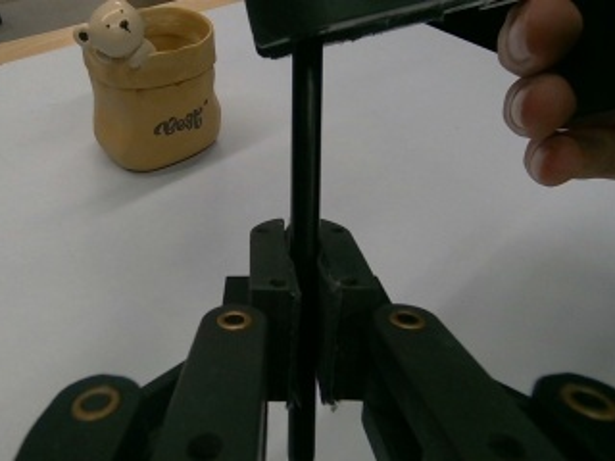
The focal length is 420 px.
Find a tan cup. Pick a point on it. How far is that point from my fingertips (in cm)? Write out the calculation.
Where the fingertips would meet: pixel (289, 257), depth ≈ 11.4 cm
Tan cup: pixel (156, 120), depth ≈ 24.7 cm
Ahead = object depth − fingertip depth = 24.7 − 11.4 = 13.3 cm
Right of the fingertips ≈ -6.7 cm
Down from the fingertips ≈ -7.3 cm
Straight-line distance = √(ahead² + right² + down²) = √(13.3² + (-6.7)² + (-7.3)²) = 16.6 cm
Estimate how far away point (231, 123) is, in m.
0.316
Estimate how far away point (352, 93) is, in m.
0.349
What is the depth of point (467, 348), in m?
0.197
